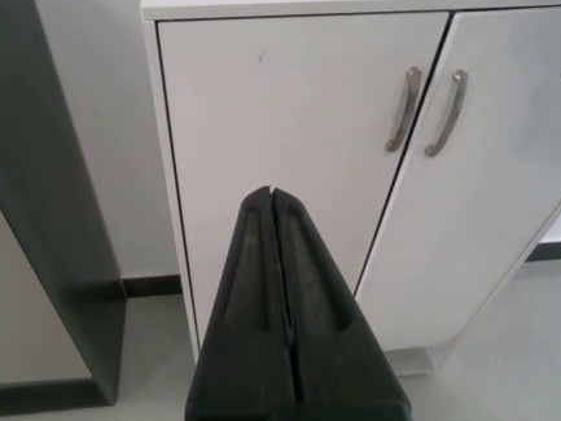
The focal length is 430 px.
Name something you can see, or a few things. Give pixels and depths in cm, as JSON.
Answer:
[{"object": "cabinet", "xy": [303, 136], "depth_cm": 46.4}]

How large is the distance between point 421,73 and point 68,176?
52.1 centimetres

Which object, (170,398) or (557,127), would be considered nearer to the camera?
(557,127)

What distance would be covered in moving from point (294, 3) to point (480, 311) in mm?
682

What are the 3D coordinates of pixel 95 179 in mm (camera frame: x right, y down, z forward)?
(-347, -58, 758)

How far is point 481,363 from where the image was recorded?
0.98m

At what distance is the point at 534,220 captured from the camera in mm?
650

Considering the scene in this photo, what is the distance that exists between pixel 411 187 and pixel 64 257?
0.50 metres

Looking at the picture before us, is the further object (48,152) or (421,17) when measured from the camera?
(48,152)

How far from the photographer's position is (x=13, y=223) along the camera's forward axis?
45.1cm

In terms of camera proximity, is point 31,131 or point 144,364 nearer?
point 31,131

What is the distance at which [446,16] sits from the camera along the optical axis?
1.351 feet

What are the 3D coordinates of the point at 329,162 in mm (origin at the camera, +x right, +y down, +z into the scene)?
(55, -55, 498)

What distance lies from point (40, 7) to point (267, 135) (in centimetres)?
38.0

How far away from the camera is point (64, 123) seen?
0.63 m

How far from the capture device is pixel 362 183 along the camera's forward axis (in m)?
0.53

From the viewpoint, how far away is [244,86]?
0.41m

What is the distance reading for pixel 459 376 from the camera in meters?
0.96
